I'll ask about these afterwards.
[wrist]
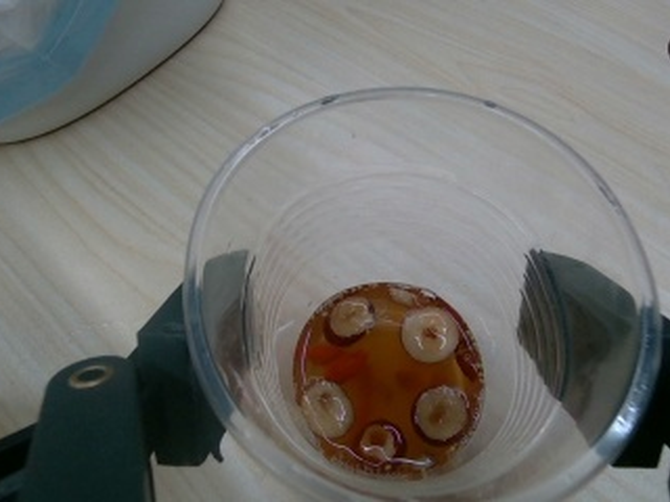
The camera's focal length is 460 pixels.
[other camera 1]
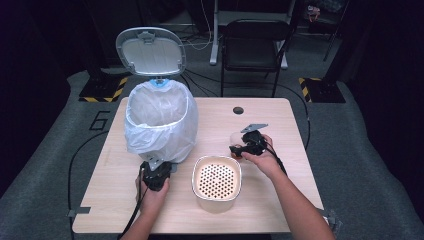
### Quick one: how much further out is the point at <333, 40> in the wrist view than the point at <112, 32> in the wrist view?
4.2 cm.

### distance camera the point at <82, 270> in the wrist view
17.7 cm.

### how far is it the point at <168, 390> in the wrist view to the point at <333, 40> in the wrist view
21.3 cm.

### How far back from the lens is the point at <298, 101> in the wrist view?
21.6 cm.

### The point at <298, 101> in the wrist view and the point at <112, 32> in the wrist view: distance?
8.4 cm.

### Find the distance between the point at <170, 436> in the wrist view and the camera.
7.2 cm.

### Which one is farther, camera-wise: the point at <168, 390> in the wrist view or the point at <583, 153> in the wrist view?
The point at <583, 153> in the wrist view.

